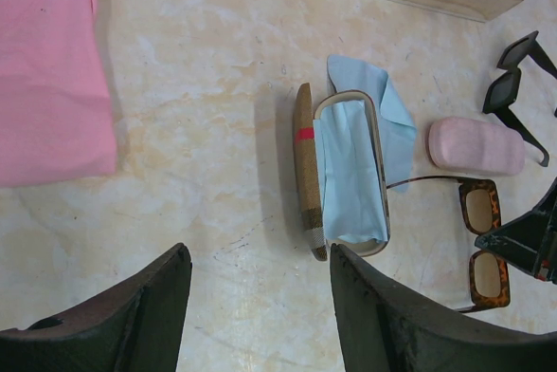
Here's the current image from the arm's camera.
TCP to the light blue cloth at (350, 73) along tool axis = 29.5 cm
the light blue cloth at (350, 73) lateral offset = 9.7 cm right
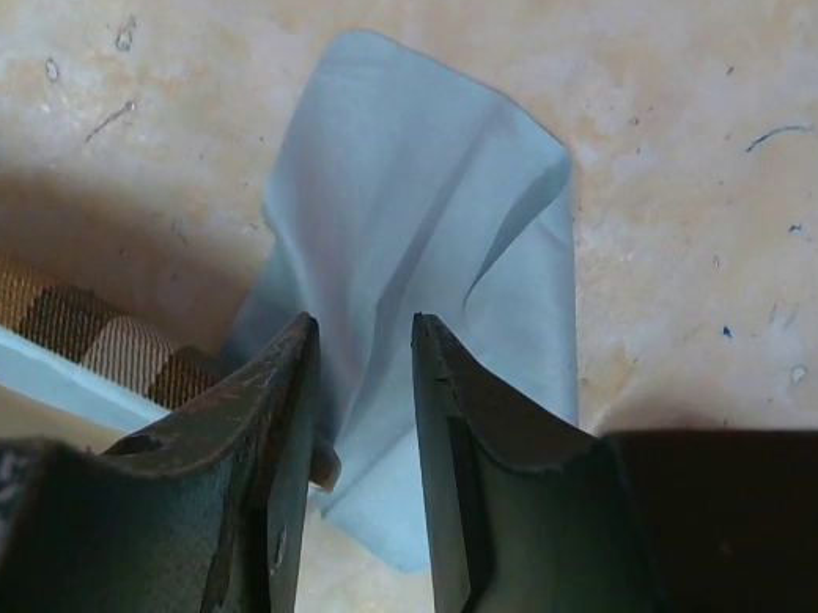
TCP to the light-blue cleaning cloth at (417, 197) along tool axis = 4.4 cm
the light-blue cleaning cloth at (417, 197) lateral offset = 1.4 cm right
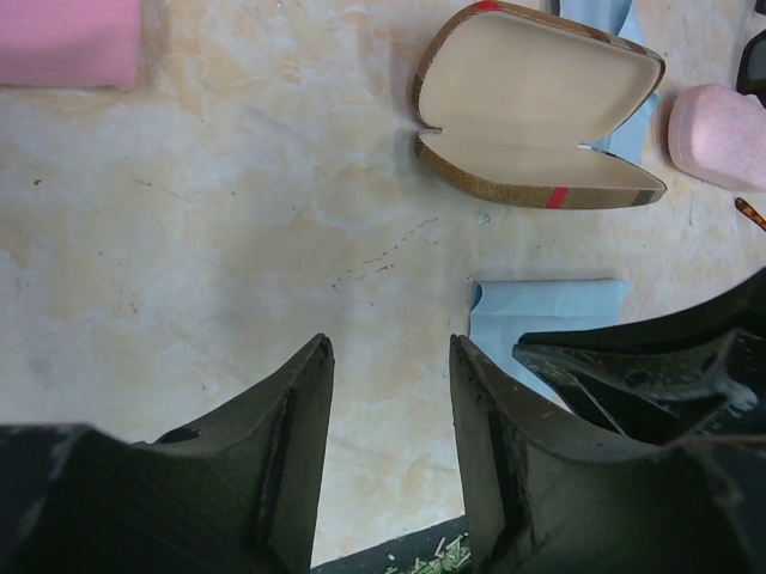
TCP to the light-blue cleaning cloth at (613, 17) along tool axis = 26.1 cm
the light-blue cleaning cloth at (613, 17) lateral offset = 14.8 cm right
